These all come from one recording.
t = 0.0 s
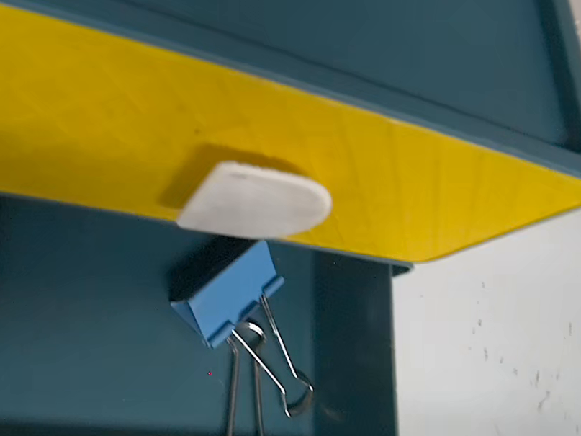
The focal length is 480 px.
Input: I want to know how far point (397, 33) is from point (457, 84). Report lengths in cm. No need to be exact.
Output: about 2 centimetres
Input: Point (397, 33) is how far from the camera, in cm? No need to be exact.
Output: about 13 centimetres
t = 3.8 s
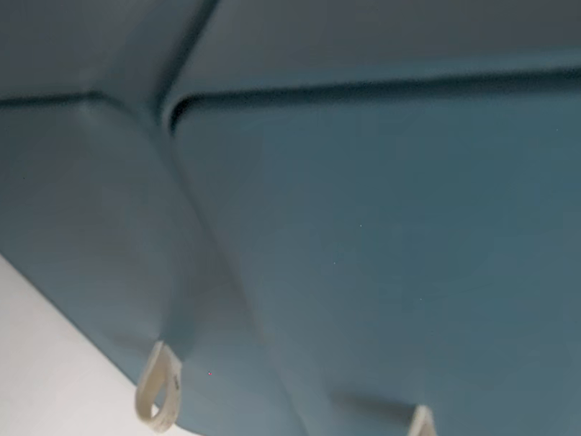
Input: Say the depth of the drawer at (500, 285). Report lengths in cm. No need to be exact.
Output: about 8 centimetres
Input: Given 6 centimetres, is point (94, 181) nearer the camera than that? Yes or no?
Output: no
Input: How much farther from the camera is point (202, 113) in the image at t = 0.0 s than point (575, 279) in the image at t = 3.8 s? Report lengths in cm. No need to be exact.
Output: 3 centimetres
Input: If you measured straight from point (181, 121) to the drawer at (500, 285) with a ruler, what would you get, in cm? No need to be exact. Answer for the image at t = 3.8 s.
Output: about 5 centimetres
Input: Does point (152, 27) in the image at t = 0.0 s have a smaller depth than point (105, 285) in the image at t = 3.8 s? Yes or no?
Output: yes
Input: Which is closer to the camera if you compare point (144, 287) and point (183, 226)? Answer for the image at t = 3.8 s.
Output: point (183, 226)
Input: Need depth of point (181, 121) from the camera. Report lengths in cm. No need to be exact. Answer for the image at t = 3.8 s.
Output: about 7 centimetres
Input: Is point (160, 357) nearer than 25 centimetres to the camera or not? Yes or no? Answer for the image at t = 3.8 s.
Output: yes
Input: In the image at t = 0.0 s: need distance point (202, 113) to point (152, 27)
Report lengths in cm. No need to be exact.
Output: about 2 centimetres
